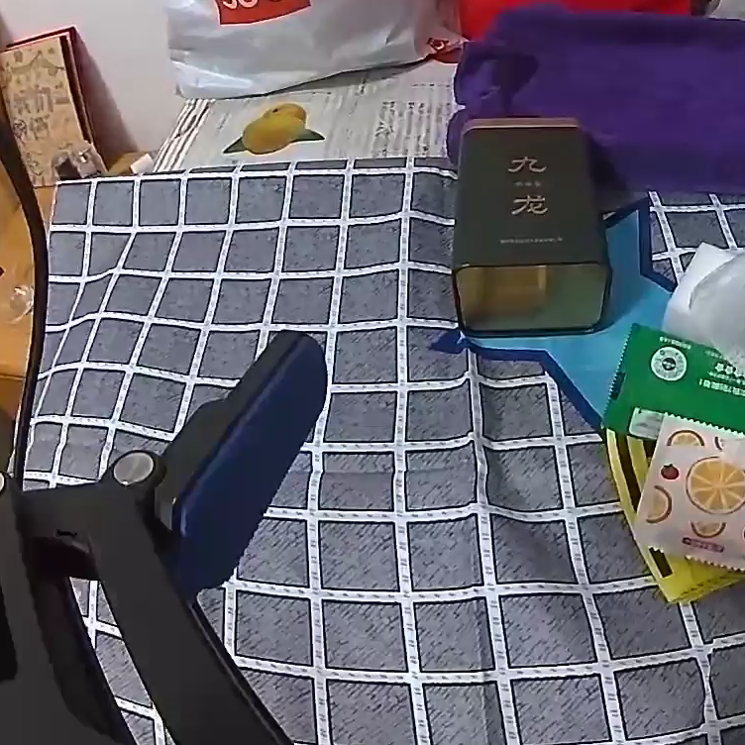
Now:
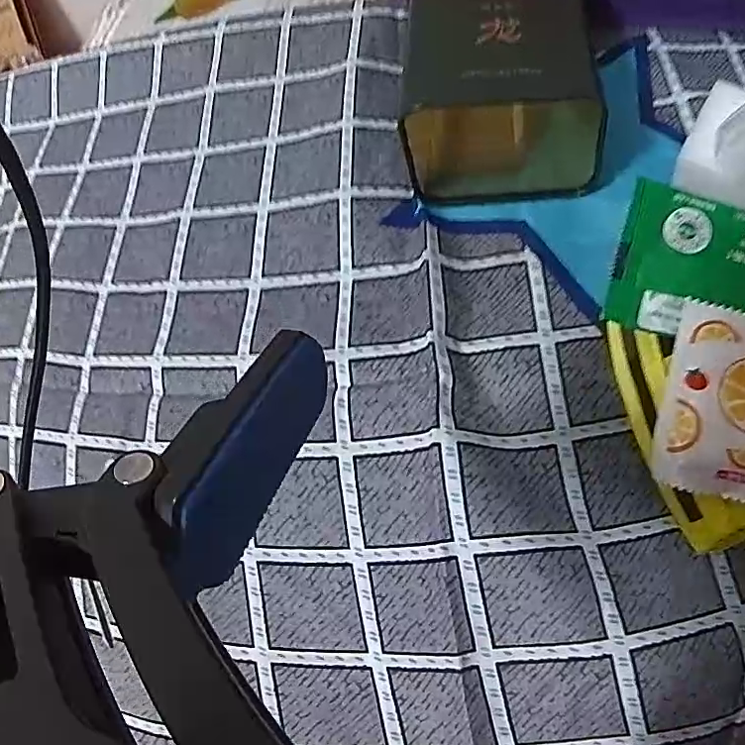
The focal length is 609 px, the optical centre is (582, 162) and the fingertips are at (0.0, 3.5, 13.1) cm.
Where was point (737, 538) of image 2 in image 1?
[699, 592]
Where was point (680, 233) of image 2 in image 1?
[663, 365]
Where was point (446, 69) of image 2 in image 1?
[487, 235]
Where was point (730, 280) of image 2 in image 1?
[700, 401]
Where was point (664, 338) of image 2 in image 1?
[648, 442]
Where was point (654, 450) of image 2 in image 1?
[636, 522]
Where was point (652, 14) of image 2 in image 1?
[654, 176]
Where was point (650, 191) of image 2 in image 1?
[642, 333]
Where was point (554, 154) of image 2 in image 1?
[569, 301]
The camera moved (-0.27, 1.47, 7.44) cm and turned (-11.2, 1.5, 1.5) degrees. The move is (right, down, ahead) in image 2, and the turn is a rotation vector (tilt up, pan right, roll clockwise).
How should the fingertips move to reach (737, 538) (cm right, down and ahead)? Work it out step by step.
Same point in image 1: (699, 592)
Lens distortion: too large to triangulate
Estimated depth ≈ 16.6 cm
Right of the camera ≈ 5.0 cm
Down from the camera ≈ 12.2 cm
Offset = (right, down, depth) − fingertips = (5.0, 12.2, 16.6) − (0.0, 3.5, 13.1) = (5.0, 8.7, 3.5) cm
Between the fingers? no
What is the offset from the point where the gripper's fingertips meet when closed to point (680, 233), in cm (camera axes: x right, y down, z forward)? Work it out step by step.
Same point in image 1: (663, 365)
Lens distortion: too large to triangulate
Estimated depth ≈ 21.2 cm
Right of the camera = (x − centre x) × depth ÷ focal length = (680 − 582) × 21.2 ÷ 609 = 3.4 cm
Down from the camera = (y − centre y) × depth ÷ focal length = (233 − 162) × 21.2 ÷ 609 = 2.5 cm
Offset = (right, down, depth) − fingertips = (3.4, 2.5, 21.2) − (0.0, 3.5, 13.1) = (3.4, -1.0, 8.1) cm
Between the fingers? no
